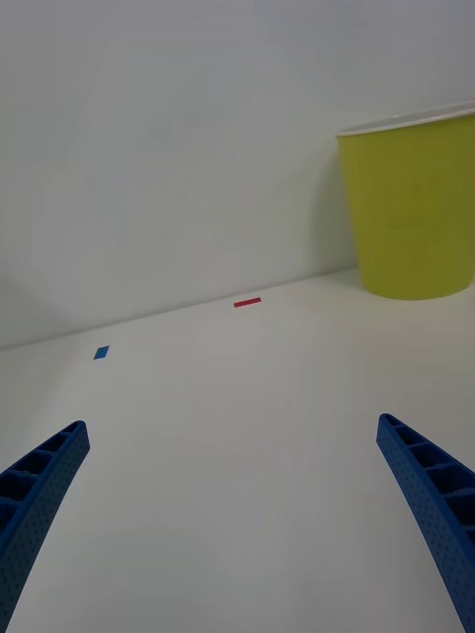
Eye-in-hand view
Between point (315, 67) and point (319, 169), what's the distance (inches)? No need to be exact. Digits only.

5

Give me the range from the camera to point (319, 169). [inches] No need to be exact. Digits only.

24

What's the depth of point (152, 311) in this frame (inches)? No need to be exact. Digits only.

27

